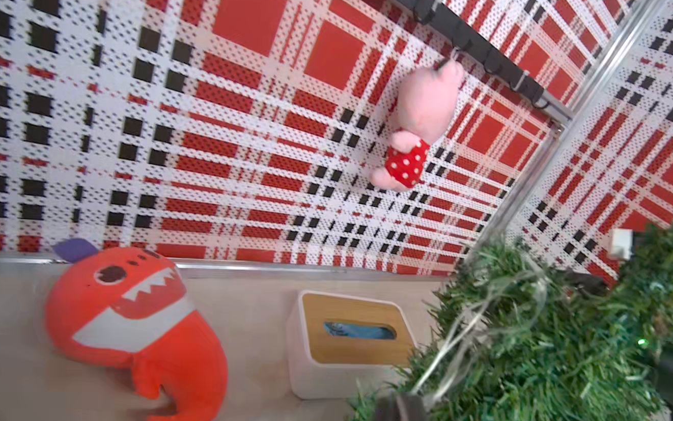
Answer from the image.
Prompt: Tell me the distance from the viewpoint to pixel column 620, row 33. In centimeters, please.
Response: Depth: 63.2 centimeters.

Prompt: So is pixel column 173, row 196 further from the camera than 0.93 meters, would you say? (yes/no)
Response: no

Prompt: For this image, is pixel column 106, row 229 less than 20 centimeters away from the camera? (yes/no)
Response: no

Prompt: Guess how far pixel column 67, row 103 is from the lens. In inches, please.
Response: It's roughly 17.1 inches from the lens.

